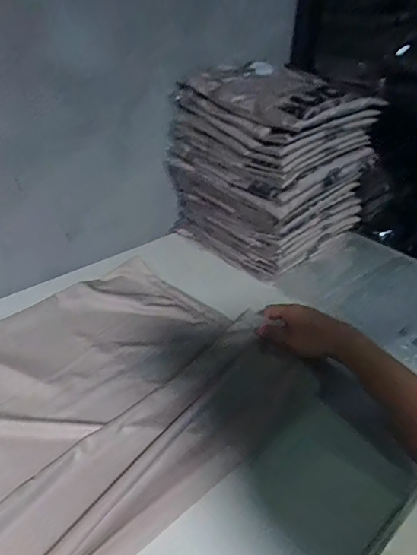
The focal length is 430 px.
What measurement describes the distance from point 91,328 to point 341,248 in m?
0.483

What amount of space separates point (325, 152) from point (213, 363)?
0.373 metres

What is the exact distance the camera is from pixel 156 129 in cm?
78.5

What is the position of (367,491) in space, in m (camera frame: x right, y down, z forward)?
(0.171, 0.231, 0.464)

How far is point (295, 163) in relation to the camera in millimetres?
644

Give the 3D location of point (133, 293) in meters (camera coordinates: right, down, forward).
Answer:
(-0.126, 0.026, 0.723)

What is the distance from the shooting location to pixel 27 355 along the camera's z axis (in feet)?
1.929

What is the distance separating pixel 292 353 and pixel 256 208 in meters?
0.249

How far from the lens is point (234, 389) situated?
55.7cm

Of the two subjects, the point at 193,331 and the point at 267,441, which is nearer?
the point at 267,441

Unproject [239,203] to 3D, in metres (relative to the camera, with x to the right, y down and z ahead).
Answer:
(0.051, -0.124, 0.720)

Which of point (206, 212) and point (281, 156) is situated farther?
point (206, 212)

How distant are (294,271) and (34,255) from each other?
1.475 feet

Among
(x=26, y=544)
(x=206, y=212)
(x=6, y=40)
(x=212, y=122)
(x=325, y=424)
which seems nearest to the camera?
(x=26, y=544)

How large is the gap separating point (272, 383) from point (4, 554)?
32.9 centimetres

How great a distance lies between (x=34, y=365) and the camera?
573 millimetres

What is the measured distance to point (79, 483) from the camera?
43.2cm

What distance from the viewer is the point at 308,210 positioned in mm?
727

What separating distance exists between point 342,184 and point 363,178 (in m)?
0.295

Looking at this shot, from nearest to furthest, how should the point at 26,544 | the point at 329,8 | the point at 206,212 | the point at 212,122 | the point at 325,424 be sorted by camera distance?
the point at 26,544
the point at 325,424
the point at 212,122
the point at 206,212
the point at 329,8

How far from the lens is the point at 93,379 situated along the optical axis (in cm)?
56.3

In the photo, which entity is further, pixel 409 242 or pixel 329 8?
pixel 409 242

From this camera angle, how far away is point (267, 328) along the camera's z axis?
0.604 meters
